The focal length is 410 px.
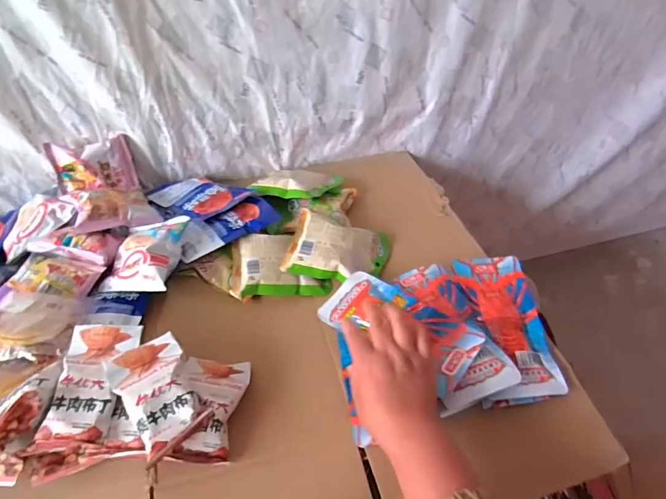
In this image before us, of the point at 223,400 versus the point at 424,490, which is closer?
the point at 424,490

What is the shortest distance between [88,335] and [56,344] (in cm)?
4.0

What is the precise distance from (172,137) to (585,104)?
0.87m

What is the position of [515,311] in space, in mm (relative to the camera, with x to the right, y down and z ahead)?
(243, 82, 548)

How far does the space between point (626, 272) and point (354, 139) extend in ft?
3.20

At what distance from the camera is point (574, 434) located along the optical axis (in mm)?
459

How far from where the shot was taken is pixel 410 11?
0.68 metres

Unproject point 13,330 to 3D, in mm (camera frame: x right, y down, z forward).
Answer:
(-371, 94, 478)

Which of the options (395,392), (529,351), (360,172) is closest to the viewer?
(395,392)

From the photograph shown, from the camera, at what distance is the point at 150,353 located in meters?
0.48

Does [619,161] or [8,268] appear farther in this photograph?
[619,161]

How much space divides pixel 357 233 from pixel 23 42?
1.780 ft

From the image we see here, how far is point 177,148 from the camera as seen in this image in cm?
72.8

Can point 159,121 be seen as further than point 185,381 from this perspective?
Yes

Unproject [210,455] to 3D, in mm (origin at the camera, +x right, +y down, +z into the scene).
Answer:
(-130, 219, 438)

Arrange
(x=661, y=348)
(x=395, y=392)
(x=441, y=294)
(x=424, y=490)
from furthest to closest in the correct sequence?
1. (x=661, y=348)
2. (x=441, y=294)
3. (x=395, y=392)
4. (x=424, y=490)

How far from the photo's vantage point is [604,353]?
108.4cm

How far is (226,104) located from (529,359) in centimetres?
60.4

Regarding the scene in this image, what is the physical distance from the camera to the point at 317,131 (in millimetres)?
779

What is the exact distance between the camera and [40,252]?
1.886 ft

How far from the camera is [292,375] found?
20.73 inches

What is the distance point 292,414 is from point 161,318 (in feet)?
0.74

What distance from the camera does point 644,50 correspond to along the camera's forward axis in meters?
0.85
